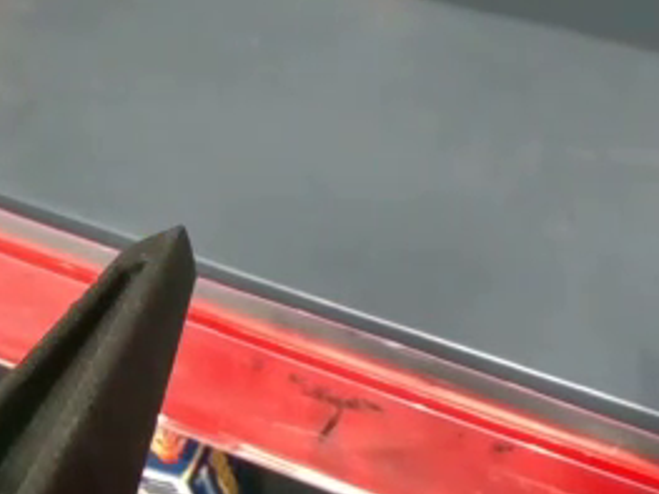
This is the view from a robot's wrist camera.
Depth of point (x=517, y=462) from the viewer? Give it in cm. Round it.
roughly 19 cm
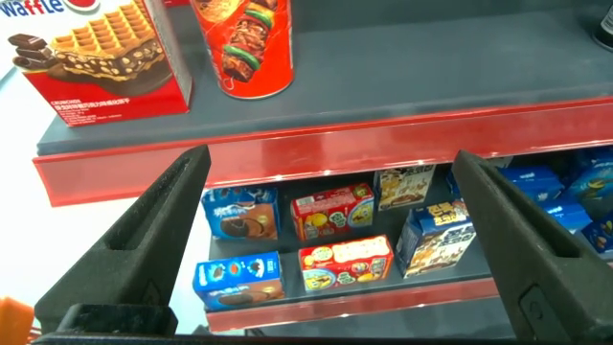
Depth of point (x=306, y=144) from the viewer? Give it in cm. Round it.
roughly 24 cm
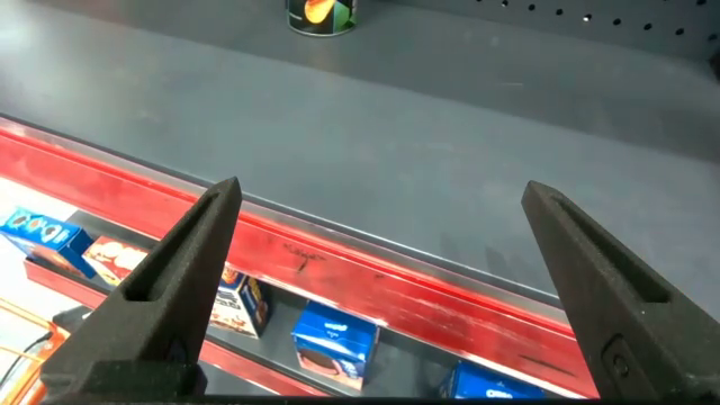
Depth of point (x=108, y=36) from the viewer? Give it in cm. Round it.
roughly 32 cm
